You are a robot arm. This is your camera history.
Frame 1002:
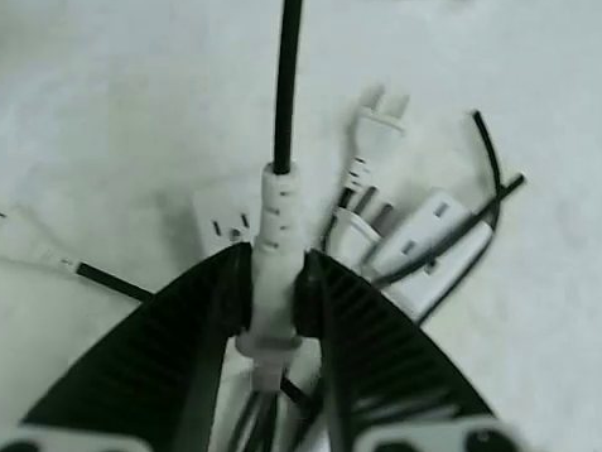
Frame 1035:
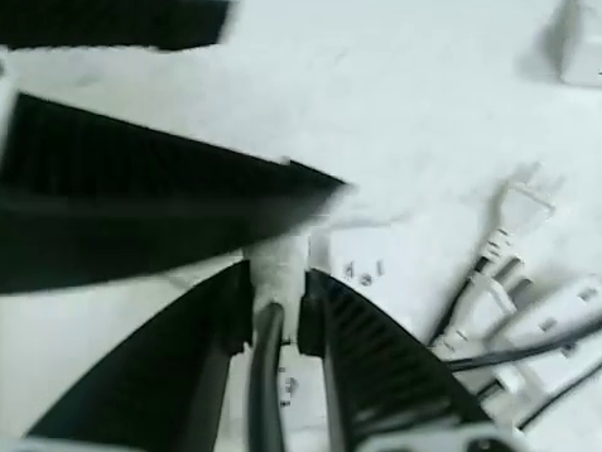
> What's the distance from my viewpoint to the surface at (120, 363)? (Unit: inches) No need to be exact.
4 inches
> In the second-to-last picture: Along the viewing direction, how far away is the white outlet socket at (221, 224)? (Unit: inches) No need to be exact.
10 inches
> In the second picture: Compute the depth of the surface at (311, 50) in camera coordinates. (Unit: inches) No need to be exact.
13 inches
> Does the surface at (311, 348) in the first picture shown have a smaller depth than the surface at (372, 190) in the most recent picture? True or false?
true
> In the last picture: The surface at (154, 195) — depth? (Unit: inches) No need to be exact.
4 inches
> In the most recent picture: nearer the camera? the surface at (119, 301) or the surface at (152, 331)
the surface at (152, 331)
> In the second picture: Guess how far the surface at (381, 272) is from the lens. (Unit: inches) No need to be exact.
10 inches
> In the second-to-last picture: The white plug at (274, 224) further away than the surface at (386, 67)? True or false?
false
